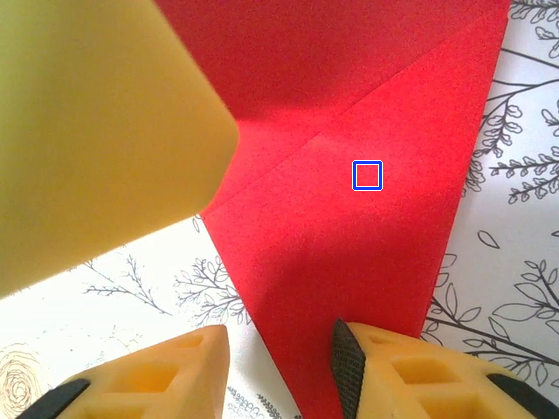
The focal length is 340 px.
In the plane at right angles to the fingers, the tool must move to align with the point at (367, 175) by 2.2 centimeters right and 4.2 centimeters up.
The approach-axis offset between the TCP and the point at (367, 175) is 1.6 centimeters.
